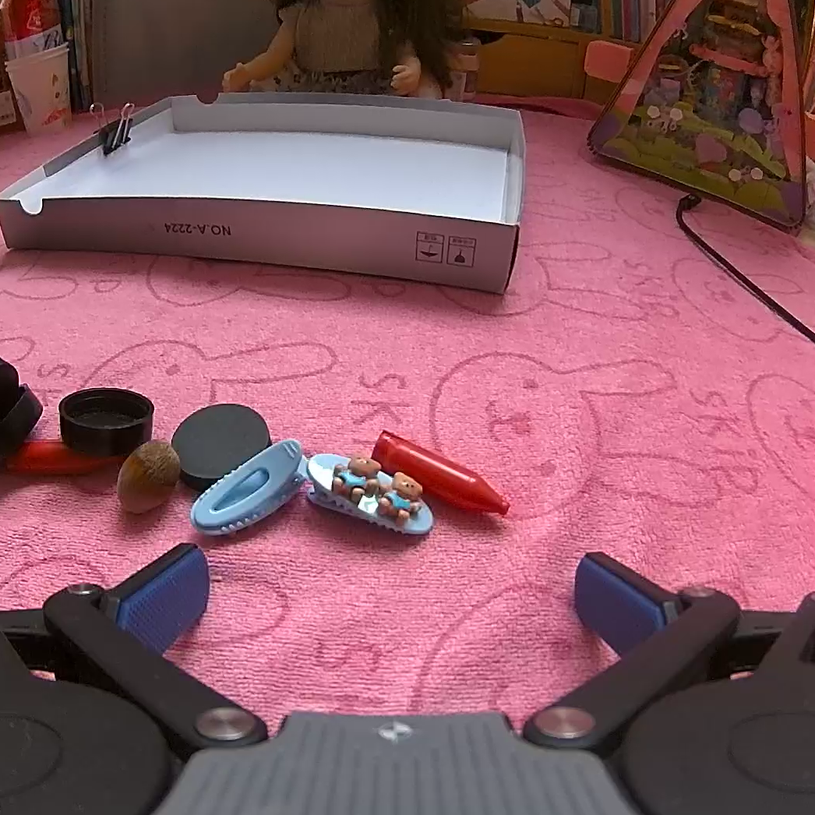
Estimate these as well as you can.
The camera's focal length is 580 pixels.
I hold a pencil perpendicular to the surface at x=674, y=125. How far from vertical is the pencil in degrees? About 81 deg
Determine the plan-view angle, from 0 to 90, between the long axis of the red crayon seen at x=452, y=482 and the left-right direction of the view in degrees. About 30 deg
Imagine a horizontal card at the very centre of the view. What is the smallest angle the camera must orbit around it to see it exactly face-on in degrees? About 46 deg
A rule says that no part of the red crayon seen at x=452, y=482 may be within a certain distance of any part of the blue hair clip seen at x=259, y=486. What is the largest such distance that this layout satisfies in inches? About 0.9 inches
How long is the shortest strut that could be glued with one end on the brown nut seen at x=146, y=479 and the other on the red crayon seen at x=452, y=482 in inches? About 2.3 inches
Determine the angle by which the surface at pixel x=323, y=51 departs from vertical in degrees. About 3 deg
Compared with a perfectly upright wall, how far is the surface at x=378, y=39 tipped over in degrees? About 14 deg
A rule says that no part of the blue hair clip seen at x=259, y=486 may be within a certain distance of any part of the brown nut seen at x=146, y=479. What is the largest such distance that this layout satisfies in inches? About 0.4 inches
